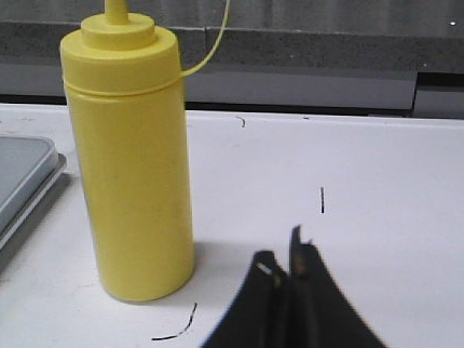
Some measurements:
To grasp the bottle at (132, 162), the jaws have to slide left.
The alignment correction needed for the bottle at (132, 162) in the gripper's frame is 8.4 cm left and 4.1 cm down.
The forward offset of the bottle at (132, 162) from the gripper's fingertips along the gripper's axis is 17.1 cm.
